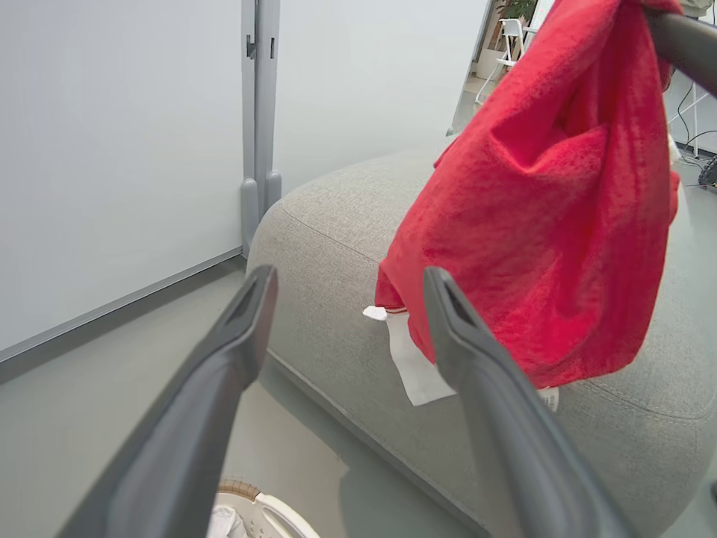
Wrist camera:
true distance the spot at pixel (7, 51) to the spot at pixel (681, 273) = 830 millimeters
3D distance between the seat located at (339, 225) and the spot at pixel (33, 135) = 406 millimeters
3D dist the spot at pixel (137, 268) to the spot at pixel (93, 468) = 320 millimeters
